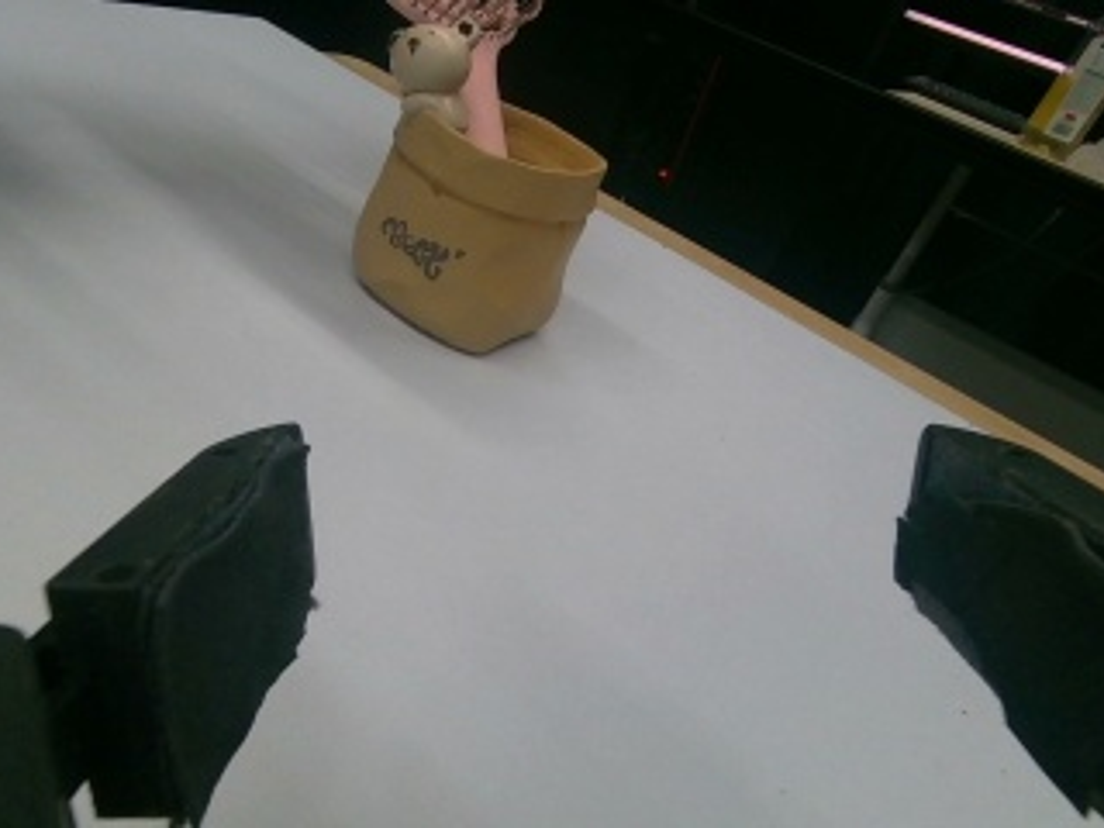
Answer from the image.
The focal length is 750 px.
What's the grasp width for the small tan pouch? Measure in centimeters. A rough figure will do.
8 centimetres

